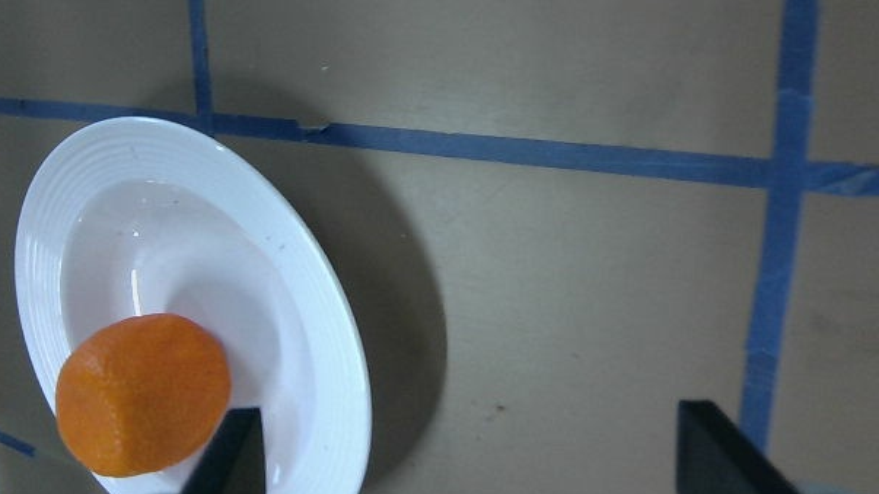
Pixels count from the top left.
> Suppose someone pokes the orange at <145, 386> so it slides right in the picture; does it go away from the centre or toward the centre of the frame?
toward the centre
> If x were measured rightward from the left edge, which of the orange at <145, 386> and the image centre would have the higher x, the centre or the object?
the centre
